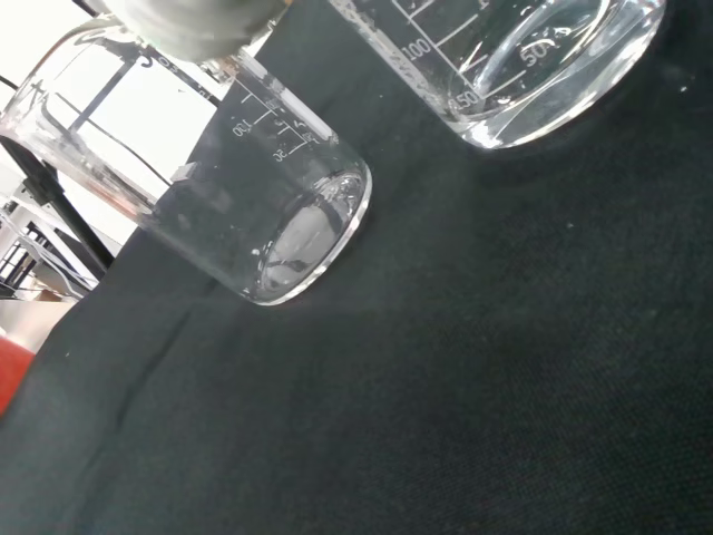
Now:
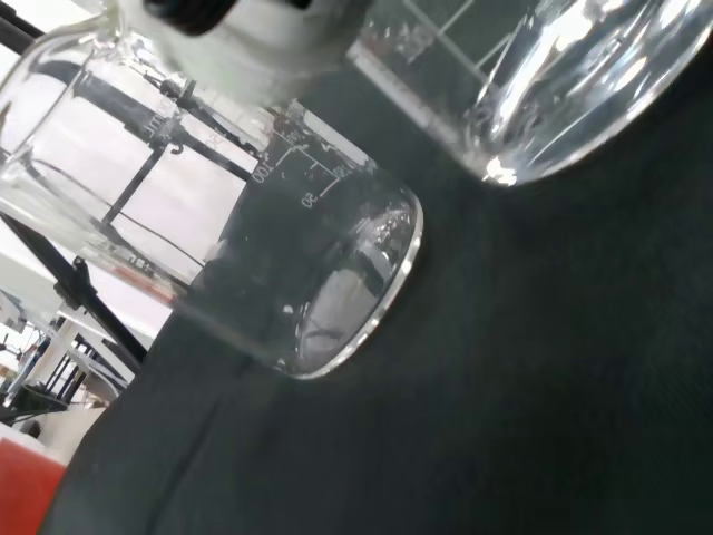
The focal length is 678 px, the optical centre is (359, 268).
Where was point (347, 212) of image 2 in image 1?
[310, 173]
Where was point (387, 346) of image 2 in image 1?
[332, 286]
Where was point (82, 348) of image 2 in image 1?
[33, 235]
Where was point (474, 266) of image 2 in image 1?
[405, 233]
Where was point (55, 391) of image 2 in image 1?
[3, 276]
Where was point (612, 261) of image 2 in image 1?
[497, 249]
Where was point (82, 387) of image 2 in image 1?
[32, 274]
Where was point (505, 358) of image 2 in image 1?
[415, 309]
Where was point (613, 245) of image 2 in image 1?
[500, 237]
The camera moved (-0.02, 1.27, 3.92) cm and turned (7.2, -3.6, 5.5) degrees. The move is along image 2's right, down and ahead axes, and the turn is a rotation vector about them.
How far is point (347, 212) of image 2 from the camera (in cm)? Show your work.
Same point in image 1: (310, 173)
Lens distortion: small
With the camera's turn undone = (310, 173) rotated by (-7.2, 3.6, -5.5) degrees = (348, 262)
Disparity in y = 262 - 212 = 50 px
Pixels from centre = 262 - 268 = -6 px
Depth = (focal length * move down - pixels from centre * move ahead) / disparity = (678 * 1.27 - (-6) * 3.92) / 50 = (861.06 - (-23.52)) / 50 = 884.58 / 50 = 17.7 cm
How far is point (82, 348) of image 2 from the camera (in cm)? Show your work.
Same point in image 1: (33, 235)
Lens distortion: small
With the camera's turn undone = (33, 235) rotated by (-7.2, 3.6, -5.5) degrees = (85, 349)
Disparity in x = 85 - 82 = 3 px, too small to triangulate
Depth ~ 191.8 cm
